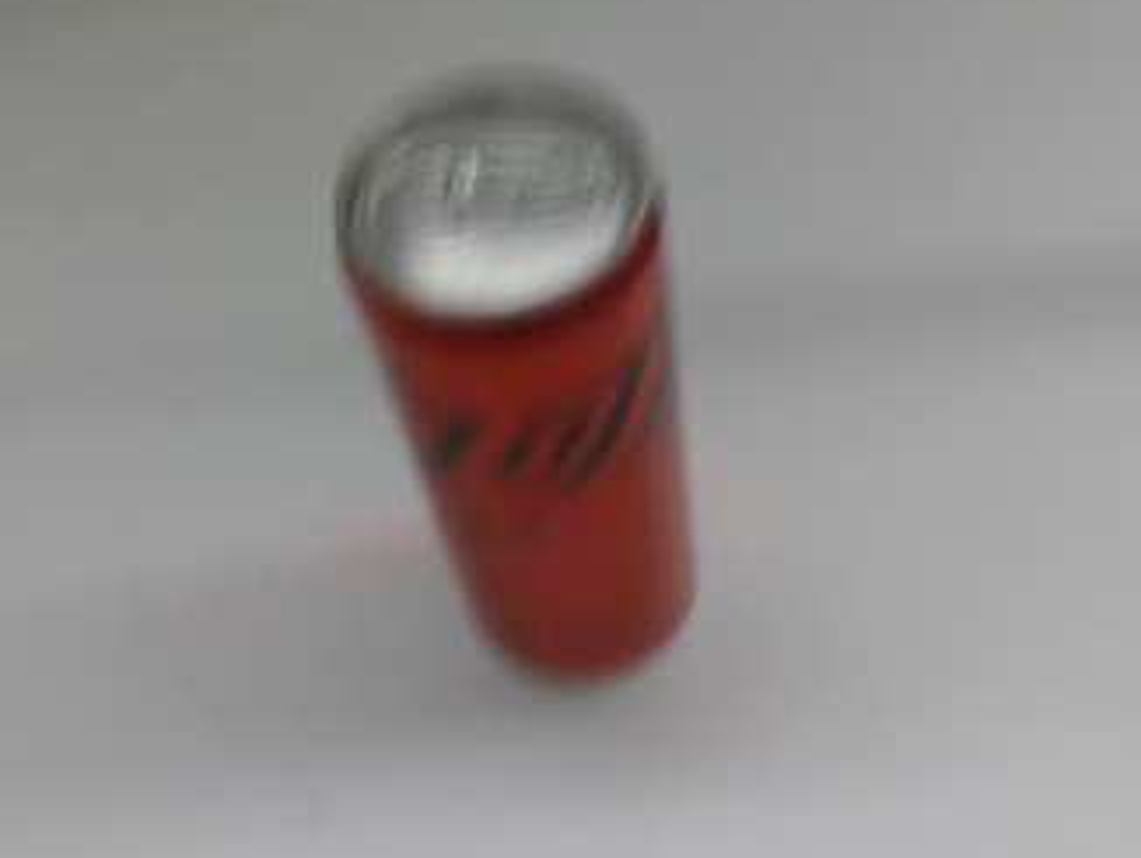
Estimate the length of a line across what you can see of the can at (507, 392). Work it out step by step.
Physical span ≈ 4.8 cm
Opposite edges: (406, 430), (669, 332)
Span in the image = √((669 − 406)² + (430 − 332)²) = 281 px
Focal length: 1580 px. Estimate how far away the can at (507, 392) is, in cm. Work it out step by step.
Distance = focal length × physical span ÷ span in the image = 1580 × 4.8 ÷ 281 = 27.0 cm
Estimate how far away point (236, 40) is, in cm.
51.6
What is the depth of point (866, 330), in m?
0.414
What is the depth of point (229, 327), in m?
0.443
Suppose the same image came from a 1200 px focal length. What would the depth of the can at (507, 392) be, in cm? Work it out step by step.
Distance = focal length × physical span ÷ span in the image = 1200 × 4.8 ÷ 281 = 20.5 cm
